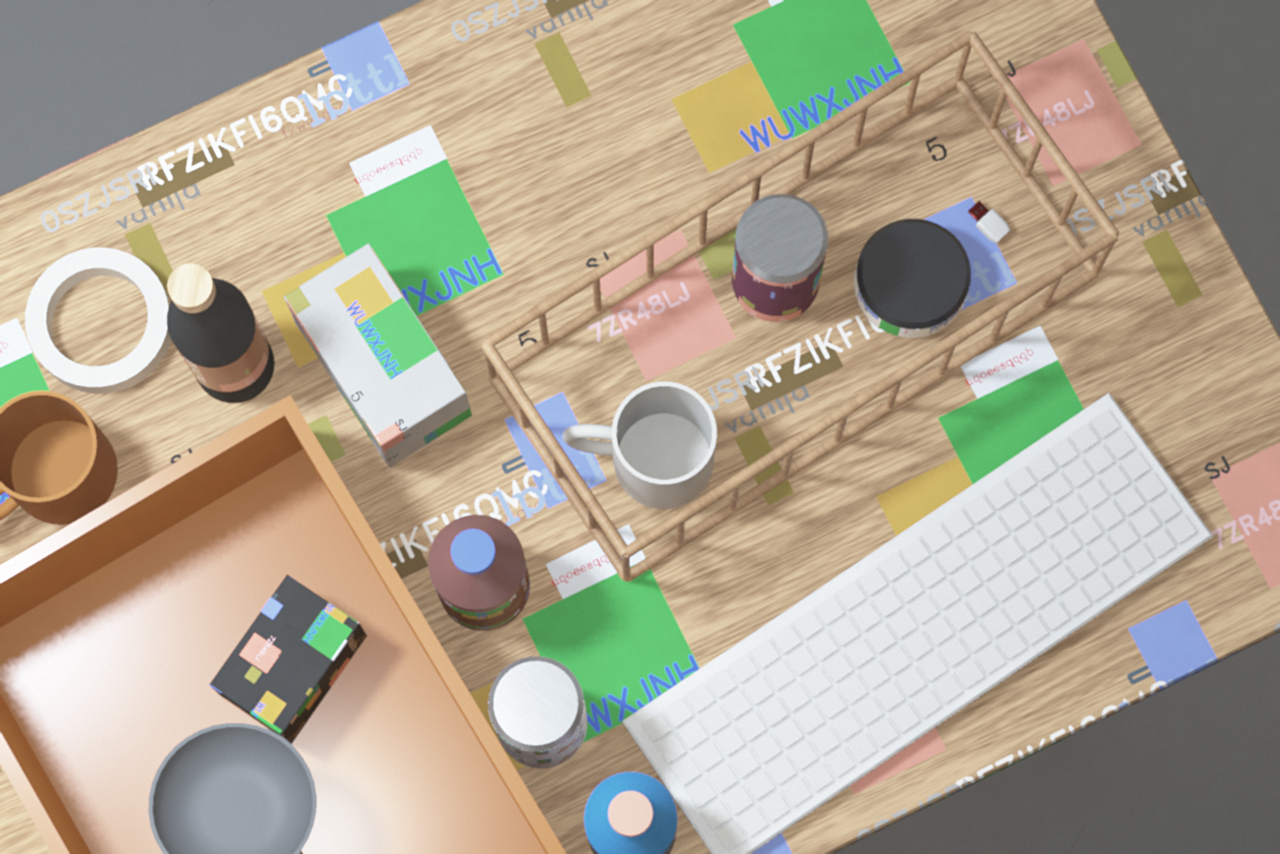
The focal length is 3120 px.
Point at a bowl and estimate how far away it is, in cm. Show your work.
Pixel: (232, 794)
Endpoints: (151, 788), (315, 788)
Size in the image = 315 - 151 = 164 px
True size ≈ 11.3 cm
Depth = focal length × true size / size in the image = 3120 × 11.3 / 164 = 215.0 cm
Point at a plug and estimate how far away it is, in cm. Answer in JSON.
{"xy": [989, 222], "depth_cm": 233.7}
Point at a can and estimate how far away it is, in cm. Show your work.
Pixel: (538, 712)
Endpoints: (495, 729), (582, 694)
Size in the image = √((582 - 495)² + (729 - 694)²) = 94 px
True size ≈ 6.5 cm
Depth = focal length × true size / size in the image = 3120 × 6.5 / 94 = 215.7 cm
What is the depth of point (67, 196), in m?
2.355
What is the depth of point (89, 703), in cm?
227.1
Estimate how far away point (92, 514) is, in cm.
218.1
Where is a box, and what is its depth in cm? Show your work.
Pixel: (379, 355)
Endpoints: (325, 271), (433, 439)
Size in the image = √((433 - 325)² + (439 - 271)²) = 200 px
True size ≈ 14.7 cm
Depth = focal length × true size / size in the image = 3120 × 14.7 / 200 = 229.3 cm
